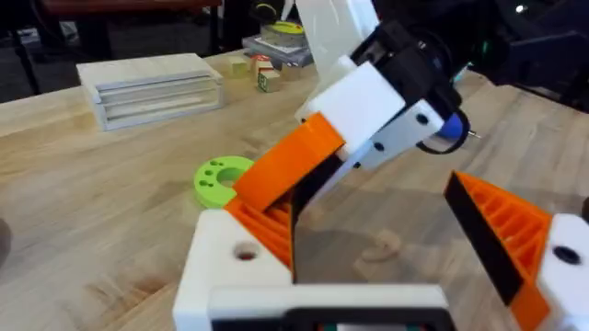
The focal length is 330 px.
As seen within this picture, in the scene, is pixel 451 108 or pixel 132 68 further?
pixel 132 68

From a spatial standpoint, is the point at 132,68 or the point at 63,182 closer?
the point at 63,182

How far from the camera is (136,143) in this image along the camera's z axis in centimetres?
45.3

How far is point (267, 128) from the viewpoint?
1.733 ft

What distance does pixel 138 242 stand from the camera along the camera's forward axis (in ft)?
1.090

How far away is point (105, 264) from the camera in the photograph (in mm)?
309

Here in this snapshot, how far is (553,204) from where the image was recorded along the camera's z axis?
0.475 meters

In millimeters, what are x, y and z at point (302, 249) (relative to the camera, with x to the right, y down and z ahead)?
(11, 85, 352)

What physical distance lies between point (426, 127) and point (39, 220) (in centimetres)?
37.0

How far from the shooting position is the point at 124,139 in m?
0.457

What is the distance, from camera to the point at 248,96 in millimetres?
601

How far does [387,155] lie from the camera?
0.215m

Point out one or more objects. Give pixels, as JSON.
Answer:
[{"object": "bright blue plastic-handled screwdriver", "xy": [451, 127]}, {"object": "round green ring-shaped disc", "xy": [219, 179]}]

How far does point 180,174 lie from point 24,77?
260.1 cm

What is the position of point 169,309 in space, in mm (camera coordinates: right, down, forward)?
(-104, 120, 285)

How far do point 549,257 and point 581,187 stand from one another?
21.73 inches

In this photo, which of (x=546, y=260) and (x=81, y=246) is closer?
(x=546, y=260)

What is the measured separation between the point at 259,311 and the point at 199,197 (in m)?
0.300
